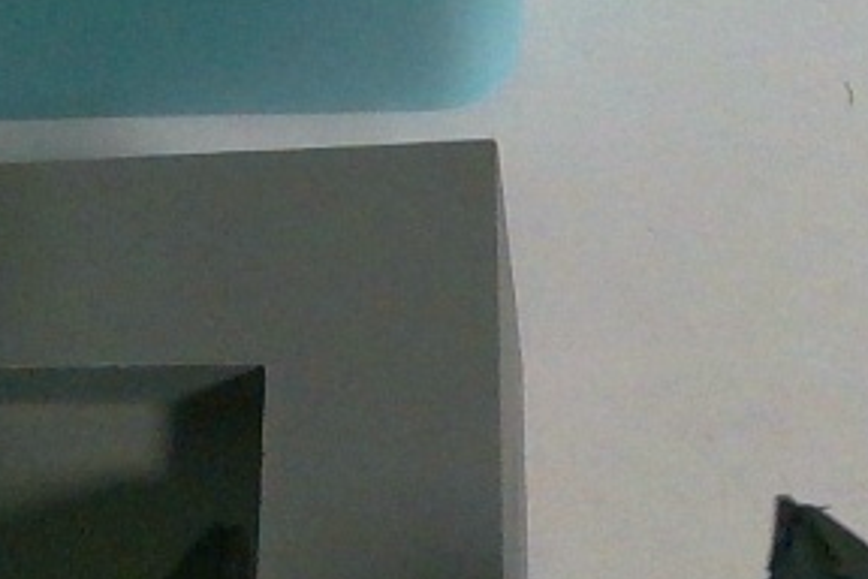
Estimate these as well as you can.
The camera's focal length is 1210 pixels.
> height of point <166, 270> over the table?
3.3 inches
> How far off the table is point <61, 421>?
3.0 inches
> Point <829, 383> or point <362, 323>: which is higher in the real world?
point <362, 323>
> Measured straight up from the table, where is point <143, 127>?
0.0 inches
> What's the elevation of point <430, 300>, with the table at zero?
3.3 inches
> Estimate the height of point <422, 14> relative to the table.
1.4 inches
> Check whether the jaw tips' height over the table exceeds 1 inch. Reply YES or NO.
YES
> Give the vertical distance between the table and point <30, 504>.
3.0 inches
